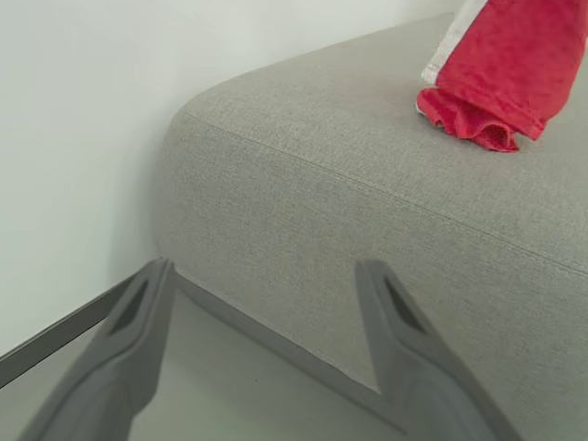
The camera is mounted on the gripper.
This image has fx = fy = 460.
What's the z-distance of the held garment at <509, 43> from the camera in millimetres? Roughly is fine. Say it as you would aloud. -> four hundred twenty millimetres
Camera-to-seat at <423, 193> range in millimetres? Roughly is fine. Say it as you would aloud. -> four hundred nineteen millimetres
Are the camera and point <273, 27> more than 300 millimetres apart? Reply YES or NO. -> YES
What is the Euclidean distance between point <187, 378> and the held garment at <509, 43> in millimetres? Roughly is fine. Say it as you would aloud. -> five hundred thirty-five millimetres
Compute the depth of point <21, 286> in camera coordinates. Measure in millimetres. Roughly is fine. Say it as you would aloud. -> five hundred thirty-two millimetres
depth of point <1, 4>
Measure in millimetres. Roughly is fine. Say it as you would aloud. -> three hundred eighty millimetres
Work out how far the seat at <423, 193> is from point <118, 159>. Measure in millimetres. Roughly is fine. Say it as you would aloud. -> three hundred seventy-four millimetres
